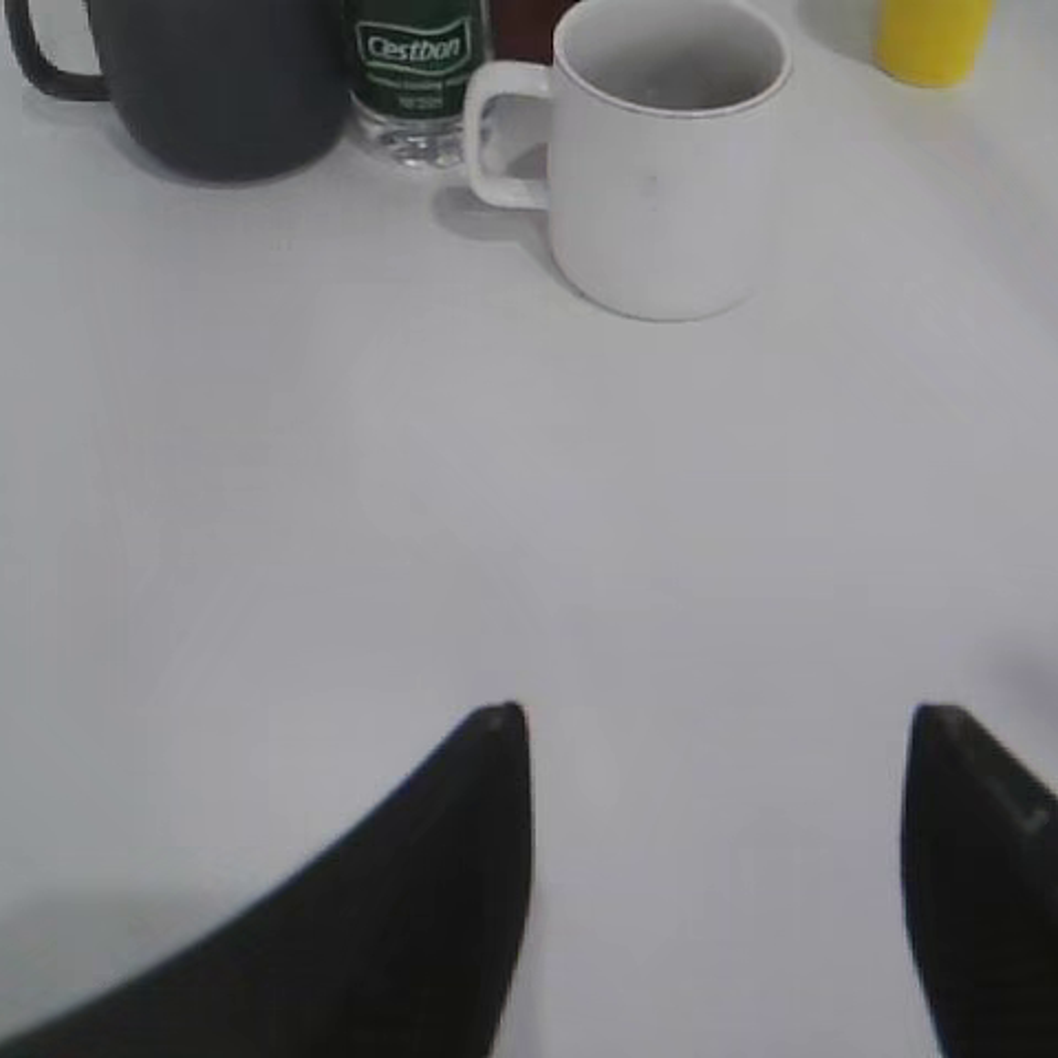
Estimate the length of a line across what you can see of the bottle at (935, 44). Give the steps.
Actual span ≈ 4.7 cm
Opposite edges: (878, 44), (979, 44)
Apparent span = 979 - 878 = 101 px
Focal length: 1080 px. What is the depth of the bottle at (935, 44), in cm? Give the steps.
Distance from the camera = focal length * actual span / apparent span = 1080 * 4.7 / 101 = 50.3 cm
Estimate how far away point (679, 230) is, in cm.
37.7
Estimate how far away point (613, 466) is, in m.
0.36
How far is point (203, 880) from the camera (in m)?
0.27
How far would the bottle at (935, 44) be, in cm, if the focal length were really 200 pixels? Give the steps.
Distance from the camera = focal length * actual span / apparent span = 200 * 4.7 / 101 = 9.3 cm
